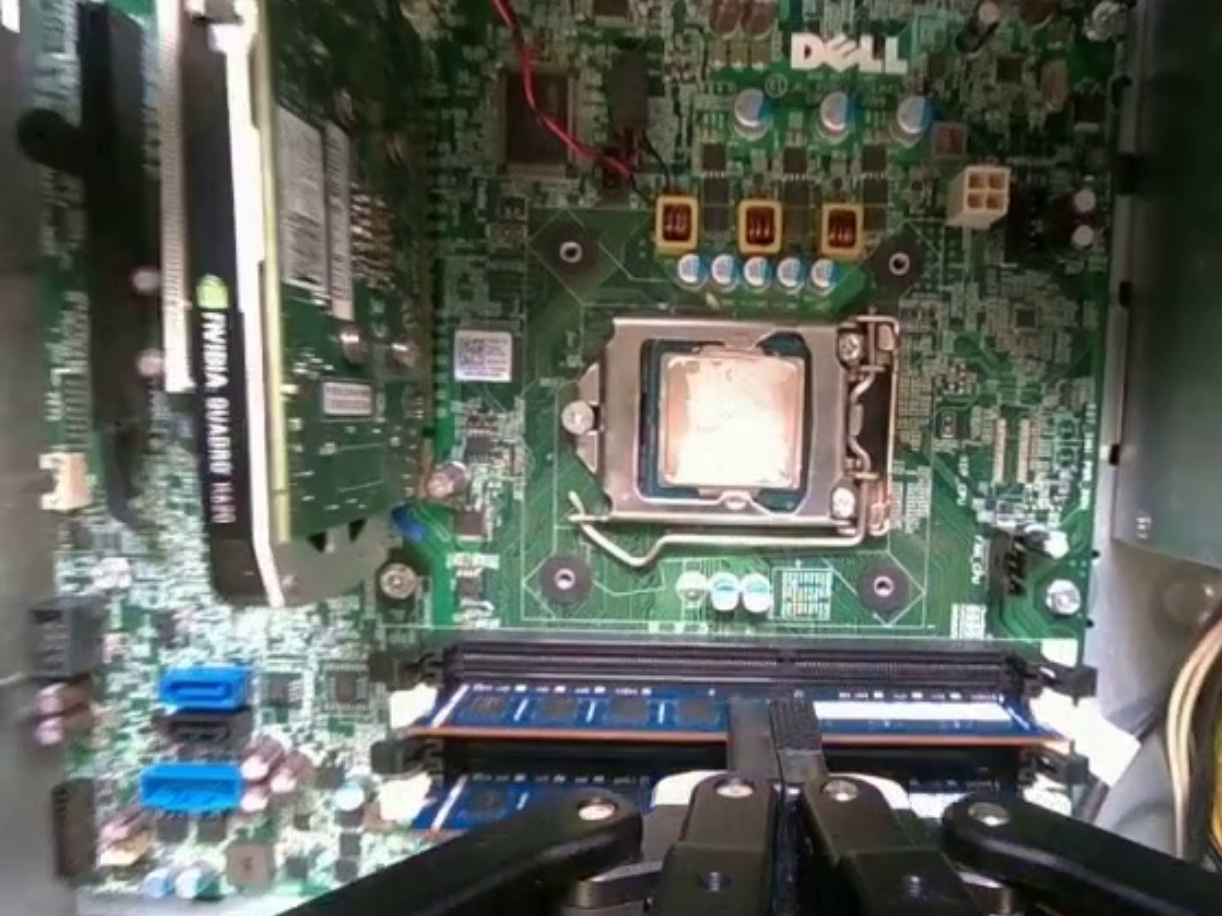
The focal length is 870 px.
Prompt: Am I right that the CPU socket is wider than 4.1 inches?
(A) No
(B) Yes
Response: (A) No

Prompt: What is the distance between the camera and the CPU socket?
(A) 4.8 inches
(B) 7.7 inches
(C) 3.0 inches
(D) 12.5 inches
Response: (B) 7.7 inches

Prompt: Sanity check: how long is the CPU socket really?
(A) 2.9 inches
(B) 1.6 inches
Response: (A) 2.9 inches

